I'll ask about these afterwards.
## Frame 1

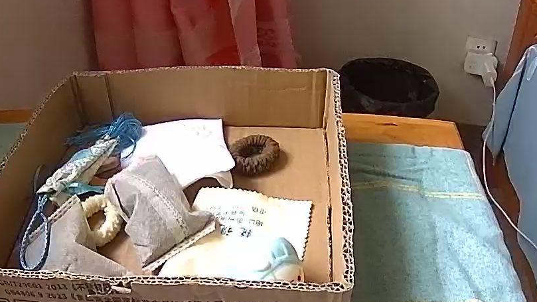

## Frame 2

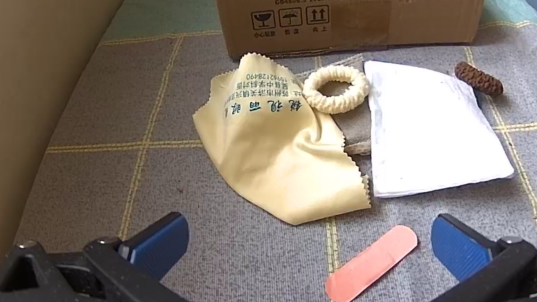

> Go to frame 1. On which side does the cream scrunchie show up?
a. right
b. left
b
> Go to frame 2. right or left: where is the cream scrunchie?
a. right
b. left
a
